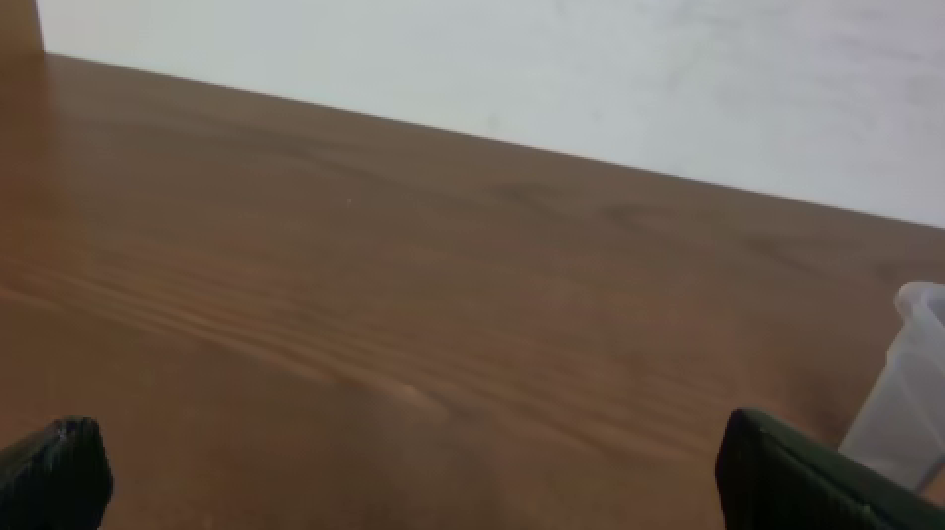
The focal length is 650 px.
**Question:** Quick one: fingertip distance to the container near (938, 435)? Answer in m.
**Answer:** 0.251

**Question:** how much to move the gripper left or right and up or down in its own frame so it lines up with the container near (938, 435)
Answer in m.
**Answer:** 0.201 to the right and 0.105 down

